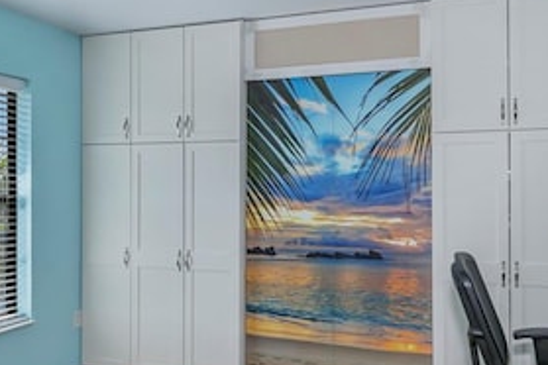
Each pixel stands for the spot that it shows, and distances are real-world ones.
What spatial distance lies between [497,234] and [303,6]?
74.4 inches

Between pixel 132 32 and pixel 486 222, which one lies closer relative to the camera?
pixel 486 222

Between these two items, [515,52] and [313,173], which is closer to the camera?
[515,52]

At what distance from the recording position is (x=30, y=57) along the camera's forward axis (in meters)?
3.62

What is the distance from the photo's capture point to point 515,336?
215 centimetres

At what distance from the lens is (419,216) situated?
3.12m

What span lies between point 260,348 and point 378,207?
131cm

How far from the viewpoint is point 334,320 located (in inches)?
132

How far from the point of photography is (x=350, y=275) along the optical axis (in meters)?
3.30

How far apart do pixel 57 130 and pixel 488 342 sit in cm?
328

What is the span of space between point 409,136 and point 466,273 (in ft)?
5.28

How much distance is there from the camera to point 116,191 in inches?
155

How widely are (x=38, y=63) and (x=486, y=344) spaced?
3.38 meters

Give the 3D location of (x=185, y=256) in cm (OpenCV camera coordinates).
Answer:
(-61, 54, 370)

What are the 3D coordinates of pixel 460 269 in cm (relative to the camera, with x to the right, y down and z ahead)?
(67, 32, 173)

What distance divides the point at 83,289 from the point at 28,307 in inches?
19.6

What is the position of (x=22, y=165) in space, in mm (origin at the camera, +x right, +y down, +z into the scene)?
(-1664, -98, 3594)

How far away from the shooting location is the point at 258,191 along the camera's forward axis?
11.8 feet

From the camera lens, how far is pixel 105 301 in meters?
3.94

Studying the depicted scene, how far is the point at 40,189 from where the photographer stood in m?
3.67

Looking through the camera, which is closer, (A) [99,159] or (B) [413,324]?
(B) [413,324]
